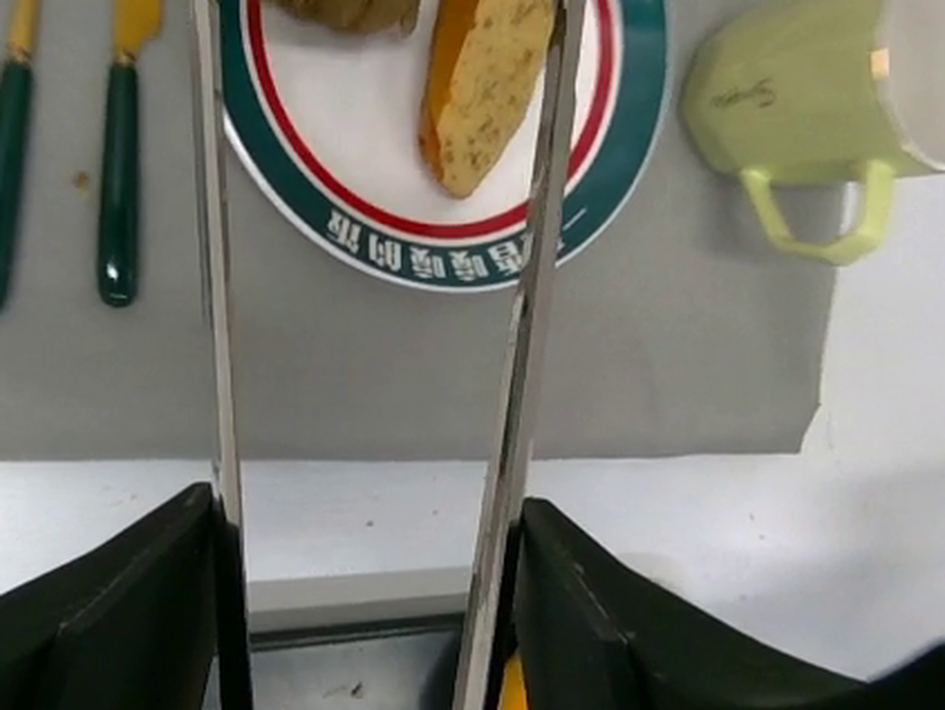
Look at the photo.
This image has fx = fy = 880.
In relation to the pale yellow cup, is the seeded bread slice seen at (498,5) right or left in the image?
left
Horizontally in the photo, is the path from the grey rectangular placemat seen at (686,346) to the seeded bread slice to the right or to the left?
left
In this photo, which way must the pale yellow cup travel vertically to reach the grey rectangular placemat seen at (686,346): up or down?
down
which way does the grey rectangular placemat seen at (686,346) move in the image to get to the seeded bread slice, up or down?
up
